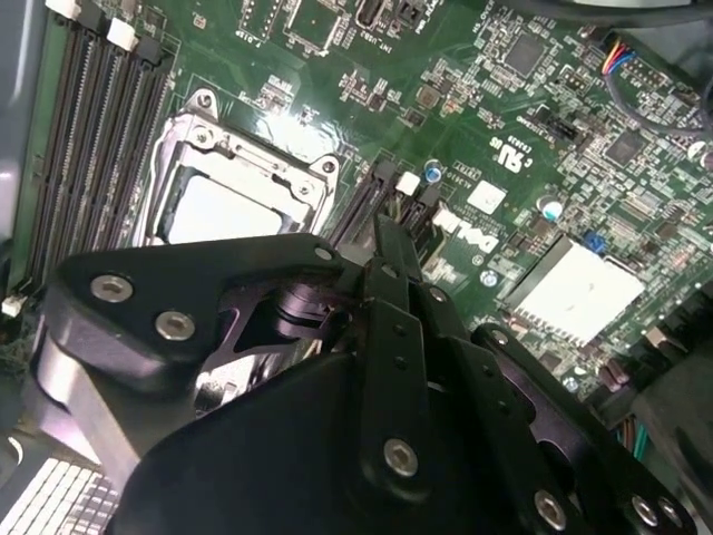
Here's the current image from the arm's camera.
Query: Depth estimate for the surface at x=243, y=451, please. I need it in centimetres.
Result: That's 6.2 cm.
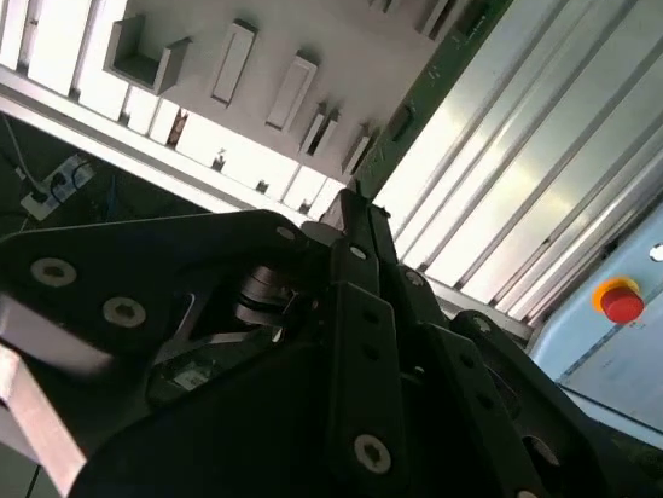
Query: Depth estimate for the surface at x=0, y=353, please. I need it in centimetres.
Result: That's 7.1 cm.
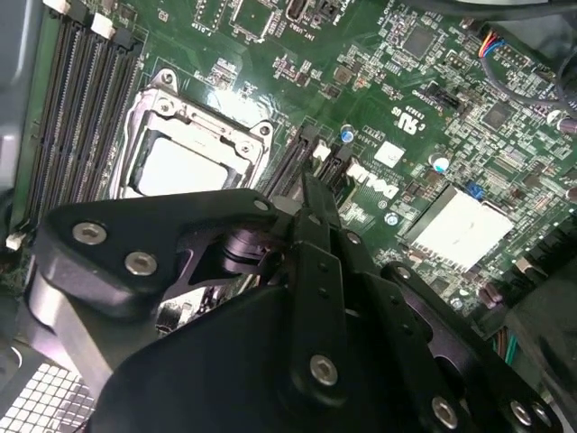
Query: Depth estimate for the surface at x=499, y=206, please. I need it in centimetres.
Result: That's 21.2 cm.
